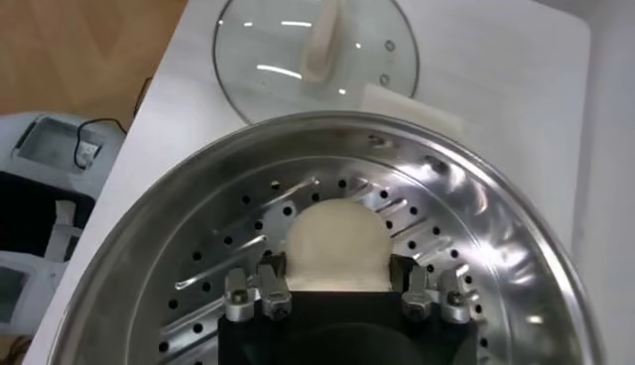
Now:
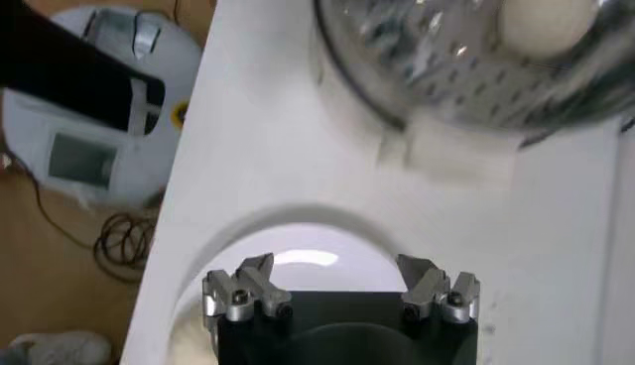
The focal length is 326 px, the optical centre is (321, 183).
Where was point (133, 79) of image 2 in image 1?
[60, 203]
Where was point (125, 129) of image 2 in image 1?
[42, 255]
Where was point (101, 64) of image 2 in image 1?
[15, 195]
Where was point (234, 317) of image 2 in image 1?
on the gripper
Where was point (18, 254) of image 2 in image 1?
out of view
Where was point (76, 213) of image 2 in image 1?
out of view
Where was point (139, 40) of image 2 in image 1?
[81, 150]
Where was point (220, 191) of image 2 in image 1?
out of view
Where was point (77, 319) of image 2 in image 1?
out of view
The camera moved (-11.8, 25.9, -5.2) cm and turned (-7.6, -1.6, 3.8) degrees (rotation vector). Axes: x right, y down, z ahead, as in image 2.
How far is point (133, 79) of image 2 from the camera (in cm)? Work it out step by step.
Same point in image 1: (60, 203)
Lens distortion: small
Corrected for the turn = (60, 203) rotated by (7.6, 1.6, -3.8) degrees = (76, 176)
Shift in y = 176 - 79 = 97 px
Pixels from centre = 176 - 183 = -7 px
Depth = (focal length · move down - pixels from centre · move ahead) / shift = (326 · 25.9 - (-7) · (-5.2)) / 97 = (8443.4 - 36.4) / 97 = 8407 / 97 = 86.7 cm
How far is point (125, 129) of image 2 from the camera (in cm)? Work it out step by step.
Same point in image 1: (42, 255)
Lens distortion: small
Corrected for the turn = (42, 255) rotated by (7.6, 1.6, -3.8) degrees = (67, 227)
Shift in y = 227 - 129 = 98 px
Pixels from centre = 227 - 183 = 44 px
Depth = (focal length · move down - pixels from centre · move ahead) / shift = (326 · 25.9 - 44 · (-5.2)) / 98 = (8443.4 - (-228.8)) / 98 = 8672.2 / 98 = 88.5 cm
